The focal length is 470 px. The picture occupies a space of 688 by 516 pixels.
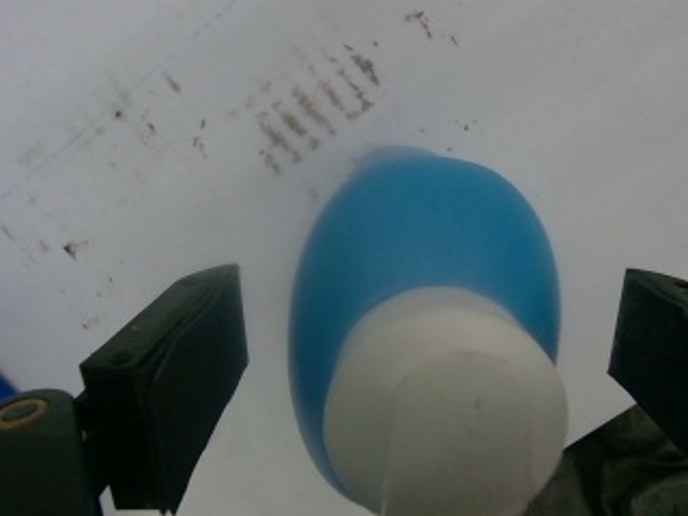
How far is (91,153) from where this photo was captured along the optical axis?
0.805 feet

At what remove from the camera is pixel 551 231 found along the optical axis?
0.239 metres

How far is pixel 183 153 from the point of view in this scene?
9.54 inches

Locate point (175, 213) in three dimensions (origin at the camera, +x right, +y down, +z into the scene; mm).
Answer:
(-87, -23, 249)

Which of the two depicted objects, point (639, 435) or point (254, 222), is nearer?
point (254, 222)

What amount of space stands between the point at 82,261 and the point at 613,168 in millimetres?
283

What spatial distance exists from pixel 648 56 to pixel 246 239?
22.3cm

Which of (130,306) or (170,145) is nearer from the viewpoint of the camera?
(170,145)

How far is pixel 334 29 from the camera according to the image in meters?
0.225

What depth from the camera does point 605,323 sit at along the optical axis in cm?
24.9

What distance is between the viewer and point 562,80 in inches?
8.78

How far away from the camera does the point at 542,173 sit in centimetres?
23.3

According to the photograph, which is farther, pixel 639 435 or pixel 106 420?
pixel 639 435

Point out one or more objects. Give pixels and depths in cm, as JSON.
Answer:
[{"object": "white cap", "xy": [424, 323], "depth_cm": 5.6}]

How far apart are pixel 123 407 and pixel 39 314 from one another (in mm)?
241

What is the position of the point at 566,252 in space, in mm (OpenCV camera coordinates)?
(119, -3, 241)

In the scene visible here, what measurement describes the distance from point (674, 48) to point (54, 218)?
0.325m

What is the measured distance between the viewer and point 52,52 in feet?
0.774
